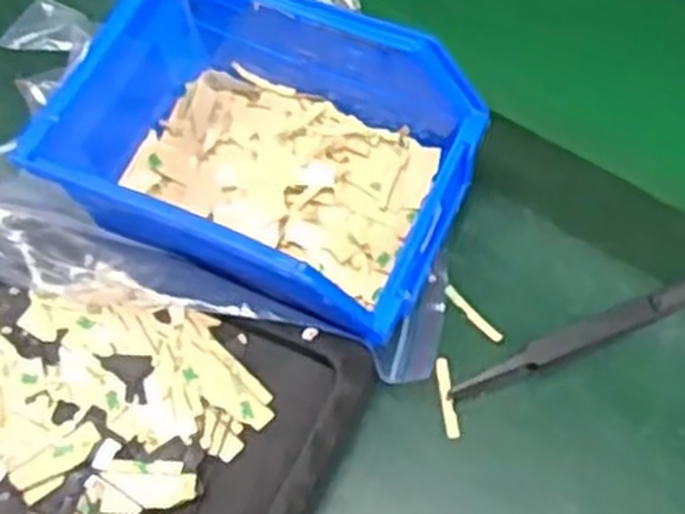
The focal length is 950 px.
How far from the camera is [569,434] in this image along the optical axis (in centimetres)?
35.7

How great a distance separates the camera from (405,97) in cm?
39.8

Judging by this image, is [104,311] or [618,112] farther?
[618,112]

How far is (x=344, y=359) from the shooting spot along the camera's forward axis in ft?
1.174

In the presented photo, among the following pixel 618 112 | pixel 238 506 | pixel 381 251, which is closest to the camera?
pixel 238 506

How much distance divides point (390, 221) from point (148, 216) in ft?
0.309

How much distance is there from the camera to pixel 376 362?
354 mm

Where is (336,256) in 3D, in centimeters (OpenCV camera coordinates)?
(-0.1, -0.1, 37.9)

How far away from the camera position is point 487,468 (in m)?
0.354

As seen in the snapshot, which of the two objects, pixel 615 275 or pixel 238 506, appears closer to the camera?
pixel 238 506

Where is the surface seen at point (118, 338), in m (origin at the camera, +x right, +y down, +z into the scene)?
(-0.082, 0.030, 0.371)

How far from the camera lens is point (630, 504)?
0.344m

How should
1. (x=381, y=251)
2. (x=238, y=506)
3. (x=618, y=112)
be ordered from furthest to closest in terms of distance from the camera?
1. (x=618, y=112)
2. (x=381, y=251)
3. (x=238, y=506)

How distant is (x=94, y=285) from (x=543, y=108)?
0.219 metres

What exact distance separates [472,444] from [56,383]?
0.154 meters

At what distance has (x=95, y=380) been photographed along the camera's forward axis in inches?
14.32

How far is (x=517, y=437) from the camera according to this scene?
358 mm

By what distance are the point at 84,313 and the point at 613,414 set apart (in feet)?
0.673

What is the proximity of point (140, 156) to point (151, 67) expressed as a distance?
3.8 centimetres

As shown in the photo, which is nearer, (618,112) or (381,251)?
(381,251)

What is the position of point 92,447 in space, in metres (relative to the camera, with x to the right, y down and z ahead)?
(-0.087, 0.067, 0.355)

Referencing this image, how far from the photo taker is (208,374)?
366mm

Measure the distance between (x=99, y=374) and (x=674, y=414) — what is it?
8.50 inches
